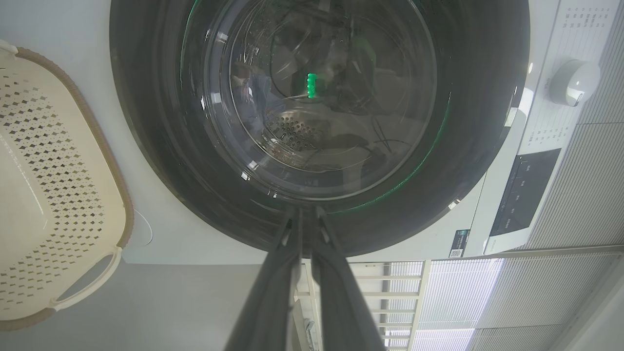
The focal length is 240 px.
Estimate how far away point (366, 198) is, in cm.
37.5
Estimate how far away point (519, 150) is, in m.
0.358
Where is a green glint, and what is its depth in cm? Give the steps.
Position in the image: (313, 82)
Opposite edges: (310, 98), (312, 73)
Size in the image = √((312 - 310)² + (98 - 73)²) = 25 px
Actual size ≈ 3.6 cm
Distance from the camera = focal length · actual size / size in the image = 240 · 3.6 / 25 = 34.6 cm
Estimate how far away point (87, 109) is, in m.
0.343
